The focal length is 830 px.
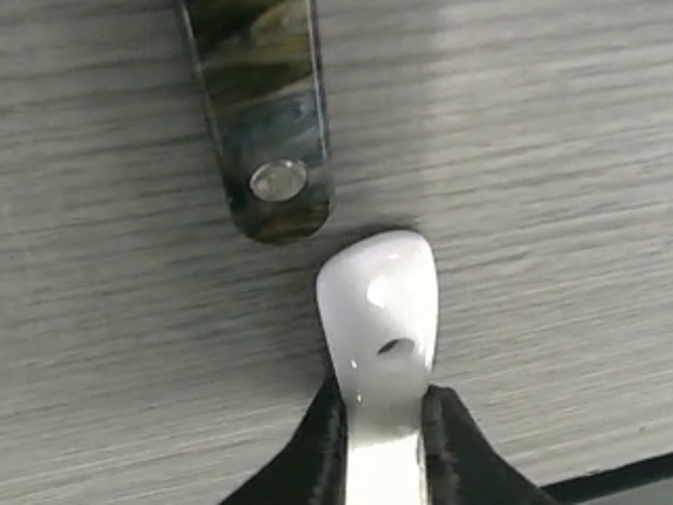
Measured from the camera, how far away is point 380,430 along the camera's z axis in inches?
4.34

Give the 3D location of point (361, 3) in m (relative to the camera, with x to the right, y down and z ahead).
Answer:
(0.003, -0.025, 0.084)

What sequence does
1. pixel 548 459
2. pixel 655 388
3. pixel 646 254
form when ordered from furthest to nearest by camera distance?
pixel 548 459, pixel 655 388, pixel 646 254

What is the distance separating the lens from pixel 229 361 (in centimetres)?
13.4

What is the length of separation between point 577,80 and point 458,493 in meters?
0.052

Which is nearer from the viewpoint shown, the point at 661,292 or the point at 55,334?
the point at 55,334

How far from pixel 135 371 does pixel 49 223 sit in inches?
1.48

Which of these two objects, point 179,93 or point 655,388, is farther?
point 655,388

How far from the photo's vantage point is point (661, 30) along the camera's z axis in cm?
9.7

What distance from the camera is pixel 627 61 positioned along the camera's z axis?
100mm

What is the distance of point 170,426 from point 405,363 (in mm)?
45

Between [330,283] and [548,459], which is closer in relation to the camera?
[330,283]

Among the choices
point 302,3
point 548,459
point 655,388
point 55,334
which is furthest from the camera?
point 548,459

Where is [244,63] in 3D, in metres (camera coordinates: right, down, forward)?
(-0.008, -0.017, 0.076)

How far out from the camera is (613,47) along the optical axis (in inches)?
3.82

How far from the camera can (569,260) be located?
13.4 centimetres

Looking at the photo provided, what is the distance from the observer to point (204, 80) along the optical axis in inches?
3.03

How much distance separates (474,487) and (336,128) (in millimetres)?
44

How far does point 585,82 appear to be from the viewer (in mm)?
101

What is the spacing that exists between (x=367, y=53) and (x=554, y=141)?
33 millimetres

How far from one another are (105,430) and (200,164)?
65mm

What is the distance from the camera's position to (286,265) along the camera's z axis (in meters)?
0.117

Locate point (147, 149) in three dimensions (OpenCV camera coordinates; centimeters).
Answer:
(-2.1, -1.1, 9.4)
